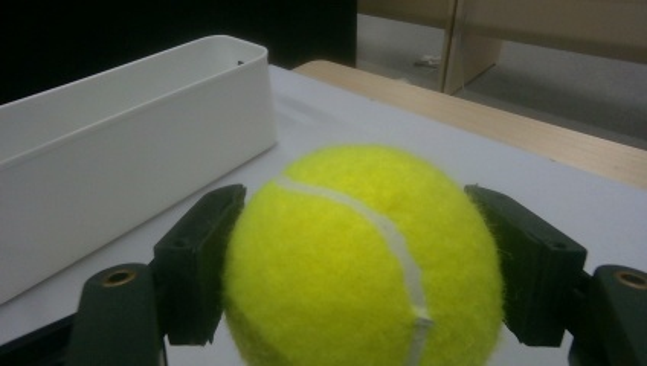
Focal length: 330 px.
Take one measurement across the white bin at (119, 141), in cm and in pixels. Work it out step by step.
Actual span ≈ 12.8 cm
Opposite edges: (78, 81), (155, 215)
Span in the image = √((155 - 78)² + (215 - 81)²) = 155 px
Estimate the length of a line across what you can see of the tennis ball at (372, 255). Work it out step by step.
Actual span ≈ 5.9 cm
Opposite edges: (228, 255), (496, 255)
Span in the image = 496 - 228 = 268 px
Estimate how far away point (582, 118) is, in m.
1.481
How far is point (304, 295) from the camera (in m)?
0.061
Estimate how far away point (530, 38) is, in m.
1.334
